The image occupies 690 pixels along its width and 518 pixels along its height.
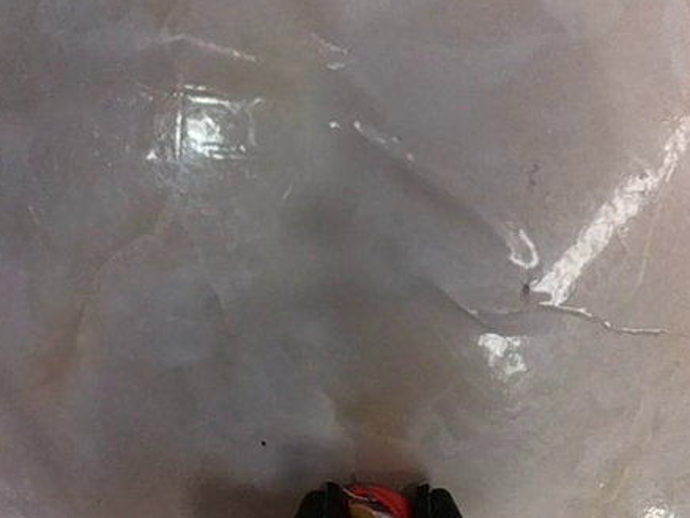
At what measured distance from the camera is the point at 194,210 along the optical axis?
8.4cm

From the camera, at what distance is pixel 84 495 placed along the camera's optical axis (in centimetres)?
9.7

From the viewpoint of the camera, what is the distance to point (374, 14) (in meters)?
0.08

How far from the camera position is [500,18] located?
0.256 feet

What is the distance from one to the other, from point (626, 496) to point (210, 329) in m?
0.09

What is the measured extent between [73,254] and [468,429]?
74 millimetres

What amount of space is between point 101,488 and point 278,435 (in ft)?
0.13

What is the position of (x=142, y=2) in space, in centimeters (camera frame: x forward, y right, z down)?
(7.6, -3.2, -3.9)

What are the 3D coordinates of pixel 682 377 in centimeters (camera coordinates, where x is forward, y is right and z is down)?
(9.4, 6.6, 2.4)

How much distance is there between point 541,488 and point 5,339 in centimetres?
10.5

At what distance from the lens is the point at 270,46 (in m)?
0.08

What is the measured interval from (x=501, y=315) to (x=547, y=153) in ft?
0.09

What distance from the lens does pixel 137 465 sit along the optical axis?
0.10 m

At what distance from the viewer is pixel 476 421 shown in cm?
9.4

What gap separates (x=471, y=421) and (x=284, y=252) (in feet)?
0.14

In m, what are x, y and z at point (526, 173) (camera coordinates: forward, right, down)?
(0.084, 0.029, -0.013)

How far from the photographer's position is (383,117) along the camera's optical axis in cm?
8.1

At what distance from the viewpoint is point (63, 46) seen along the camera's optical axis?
0.254 ft
